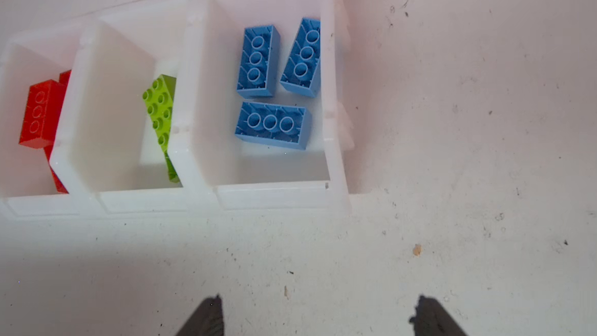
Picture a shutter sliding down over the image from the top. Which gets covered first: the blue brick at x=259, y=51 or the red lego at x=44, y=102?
the blue brick
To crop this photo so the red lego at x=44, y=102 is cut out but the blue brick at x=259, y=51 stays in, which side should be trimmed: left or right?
left
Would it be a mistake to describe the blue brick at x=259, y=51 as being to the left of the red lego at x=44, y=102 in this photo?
yes
